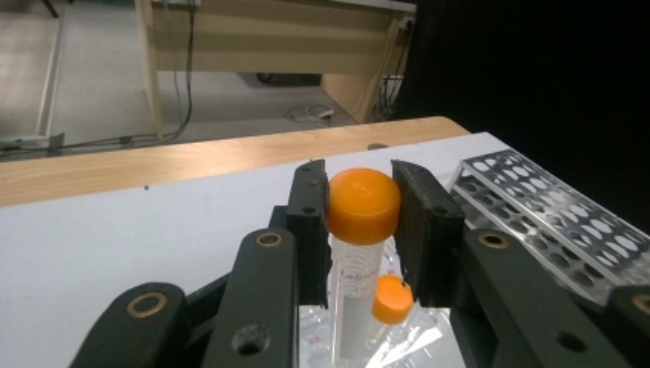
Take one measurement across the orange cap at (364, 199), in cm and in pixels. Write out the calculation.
True span ≈ 2.2 cm
Edge pixels: (364, 169), (364, 244)
Apparent span = 244 − 169 = 75 px
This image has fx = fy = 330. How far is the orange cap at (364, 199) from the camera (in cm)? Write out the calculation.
Distance = focal length × true span ÷ apparent span = 330 × 2.2 ÷ 75 = 9.7 cm
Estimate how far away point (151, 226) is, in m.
0.309
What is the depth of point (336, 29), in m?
1.618
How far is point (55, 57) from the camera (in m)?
2.012
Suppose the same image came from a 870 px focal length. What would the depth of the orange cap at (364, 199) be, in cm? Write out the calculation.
Distance = focal length × true span ÷ apparent span = 870 × 2.2 ÷ 75 = 25.5 cm
